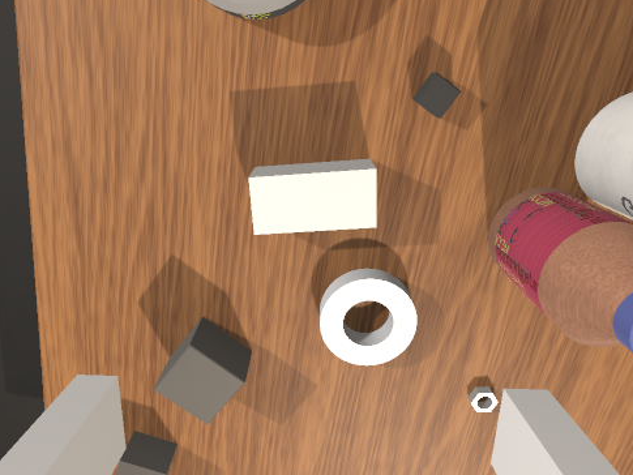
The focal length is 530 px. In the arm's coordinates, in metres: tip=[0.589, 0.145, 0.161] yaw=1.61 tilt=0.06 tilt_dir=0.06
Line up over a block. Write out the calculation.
Block: at (313, 196)
Going straight down, the gripper lands at: (310, 215)
Offset right in the picture ≈ 0.001 m
Offset up in the picture ≈ 0.011 m
Picture right, in the arm's axes = (cos(yaw), sin(yaw)) = (cos(1.61), sin(1.61)) = (-0.039, 0.999)
Picture up, in the arm's axes = (-sin(yaw), cos(yaw)) = (-0.999, -0.039)
Move = offset right * picture right + offset up * picture up = 0.001 * (-0.039, 0.999) + 0.011 * (-0.999, -0.039) = (-0.011, 0.001) m
Target = tip + move = (0.589, 0.145) + (-0.011, 0.001) = (0.578, 0.146) m
Length of the move = sqrt((-0.011)^2 + 0.001^2) = 0.011 m
Lined up already (within 0.02 m)? 0.011 < 0.02, so yes
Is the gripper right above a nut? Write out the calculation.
Nut: at (484, 405)
Going straight down, the gripper lands at: (310, 215)
Offset right in the picture ≈ 0.127 m
Offset up in the picture ≈ -0.142 m
Picture right, in the arm's axes = (cos(yaw), sin(yaw)) = (cos(1.61), sin(1.61)) = (-0.039, 0.999)
Picture up, in the arm's axes = (-sin(yaw), cos(yaw)) = (-0.999, -0.039)
Move = offset right * picture right + offset up * picture up = 0.127 * (-0.039, 0.999) + (-0.142) * (-0.999, -0.039) = (0.137, 0.132) m
Target = tip + move = (0.589, 0.145) + (0.137, 0.132) = (0.726, 0.277) m
Length of the move = sqrt(0.137^2 + 0.132^2) = 0.190 m
Lined up (within 0.02 m)? 0.190 >= 0.02, so no
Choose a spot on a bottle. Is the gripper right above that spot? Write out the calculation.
Bottle: at (574, 265)
Going straight down, the gripper lands at: (310, 215)
Offset right in the picture ≈ 0.117 m
Offset up in the picture ≈ -0.005 m
Picture right, in the arm's axes = (cos(yaw), sin(yaw)) = (cos(1.61), sin(1.61)) = (-0.039, 0.999)
Picture up, in the arm's axes = (-sin(yaw), cos(yaw)) = (-0.999, -0.039)
Move = offset right * picture right + offset up * picture up = 0.117 * (-0.039, 0.999) + (-0.005) * (-0.999, -0.039) = (0.000, 0.117) m
Target = tip + move = (0.589, 0.145) + (0.000, 0.117) = (0.589, 0.262) m
Length of the move = sqrt(0.000^2 + 0.117^2) = 0.117 m
Lined up (within 0.02 m)? 0.117 >= 0.02, so no
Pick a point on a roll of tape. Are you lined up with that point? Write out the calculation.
Roll of tape: at (373, 341)
Going straight down, the gripper lands at: (310, 215)
Offset right in the picture ≈ 0.044 m
Offset up in the picture ≈ -0.089 m
Picture right, in the arm's axes = (cos(yaw), sin(yaw)) = (cos(1.61), sin(1.61)) = (-0.039, 0.999)
Picture up, in the arm's axes = (-sin(yaw), cos(yaw)) = (-0.999, -0.039)
Move = offset right * picture right + offset up * picture up = 0.044 * (-0.039, 0.999) + (-0.089) * (-0.999, -0.039) = (0.087, 0.047) m
Target = tip + move = (0.589, 0.145) + (0.087, 0.047) = (0.676, 0.192) m
Length of the move = sqrt(0.087^2 + 0.047^2) = 0.099 m
Lined up (within 0.02 m)? 0.099 >= 0.02, so no
